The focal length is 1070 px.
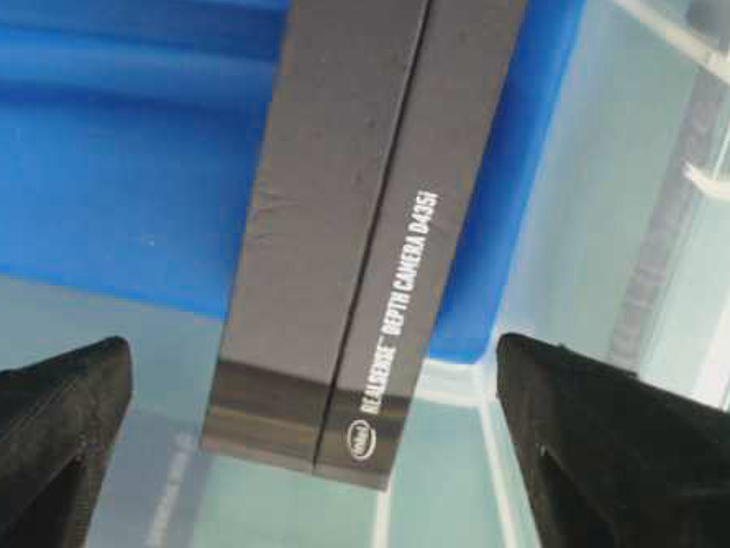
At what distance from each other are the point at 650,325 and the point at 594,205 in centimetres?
8.9

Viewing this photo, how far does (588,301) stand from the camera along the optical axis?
0.302m

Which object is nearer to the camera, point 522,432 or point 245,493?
point 522,432

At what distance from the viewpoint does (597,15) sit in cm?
32.0

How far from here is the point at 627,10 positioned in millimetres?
296

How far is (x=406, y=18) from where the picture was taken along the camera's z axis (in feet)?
0.800

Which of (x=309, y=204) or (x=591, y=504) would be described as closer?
(x=591, y=504)

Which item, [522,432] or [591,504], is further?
[522,432]

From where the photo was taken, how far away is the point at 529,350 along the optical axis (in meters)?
0.140

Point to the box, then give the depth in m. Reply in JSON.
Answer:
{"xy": [366, 197], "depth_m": 0.258}

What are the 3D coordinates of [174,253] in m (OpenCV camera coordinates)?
(-0.064, -0.007, 0.358)

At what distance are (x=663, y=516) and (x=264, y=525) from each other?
0.670 ft

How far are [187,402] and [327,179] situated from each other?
117 millimetres

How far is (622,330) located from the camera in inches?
10.08

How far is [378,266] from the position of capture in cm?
26.3

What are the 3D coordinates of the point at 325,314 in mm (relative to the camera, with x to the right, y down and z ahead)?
(-10, 10, 268)

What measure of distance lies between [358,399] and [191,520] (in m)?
0.057

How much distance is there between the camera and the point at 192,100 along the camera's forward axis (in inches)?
13.49
